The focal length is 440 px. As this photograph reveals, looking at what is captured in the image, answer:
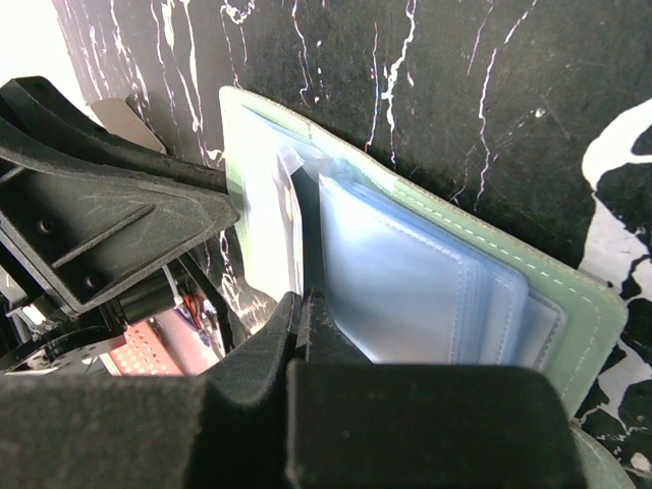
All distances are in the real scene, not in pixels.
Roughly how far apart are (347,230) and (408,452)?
0.107m

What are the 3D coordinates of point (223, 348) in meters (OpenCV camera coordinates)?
(-0.089, 0.091, 0.384)

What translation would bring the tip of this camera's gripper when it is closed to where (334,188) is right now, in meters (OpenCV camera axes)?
(0.011, -0.036, -0.015)

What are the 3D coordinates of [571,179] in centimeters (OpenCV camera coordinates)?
(4.6, -1.2, 8.2)

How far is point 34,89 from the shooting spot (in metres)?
0.204

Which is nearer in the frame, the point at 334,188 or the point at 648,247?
the point at 648,247

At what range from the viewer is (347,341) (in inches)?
3.80

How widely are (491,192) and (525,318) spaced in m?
0.028

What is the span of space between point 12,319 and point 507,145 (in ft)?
1.255

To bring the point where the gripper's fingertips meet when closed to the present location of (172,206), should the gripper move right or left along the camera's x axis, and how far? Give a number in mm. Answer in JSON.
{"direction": "left", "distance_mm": 56}

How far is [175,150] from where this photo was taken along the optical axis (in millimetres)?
287

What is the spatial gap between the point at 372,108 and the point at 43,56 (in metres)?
0.563

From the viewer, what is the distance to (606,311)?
83 mm

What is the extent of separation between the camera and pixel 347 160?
13.3 centimetres

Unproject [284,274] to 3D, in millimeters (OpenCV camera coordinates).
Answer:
(-18, 13, 192)

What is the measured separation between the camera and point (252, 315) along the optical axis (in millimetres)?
286

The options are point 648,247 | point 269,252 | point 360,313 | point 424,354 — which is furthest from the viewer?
point 269,252

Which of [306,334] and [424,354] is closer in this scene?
[306,334]

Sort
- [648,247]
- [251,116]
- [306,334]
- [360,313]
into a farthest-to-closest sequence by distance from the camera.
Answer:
1. [251,116]
2. [360,313]
3. [306,334]
4. [648,247]

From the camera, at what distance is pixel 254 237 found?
0.202m

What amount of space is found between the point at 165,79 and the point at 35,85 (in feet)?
0.220

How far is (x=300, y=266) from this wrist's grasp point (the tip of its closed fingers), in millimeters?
20

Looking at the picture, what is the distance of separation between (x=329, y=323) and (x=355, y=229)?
0.112 feet

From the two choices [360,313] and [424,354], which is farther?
[360,313]

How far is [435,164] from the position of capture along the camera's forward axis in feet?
0.353

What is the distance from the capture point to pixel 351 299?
0.146 metres

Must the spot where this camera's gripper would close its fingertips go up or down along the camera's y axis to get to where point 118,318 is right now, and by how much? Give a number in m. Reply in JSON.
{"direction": "down", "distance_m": 0.043}
